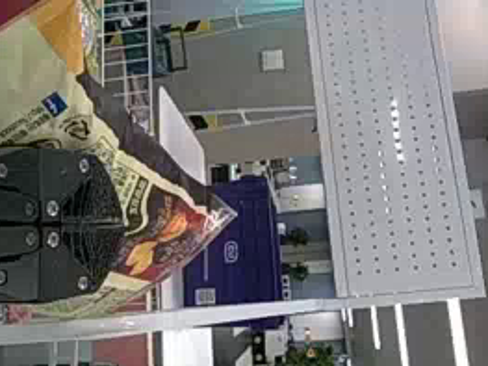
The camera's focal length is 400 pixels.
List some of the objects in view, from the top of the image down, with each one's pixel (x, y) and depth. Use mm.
1. white perforated metal panel: [398, 192]; 557 mm
2. purple storage box: [242, 264]; 1371 mm

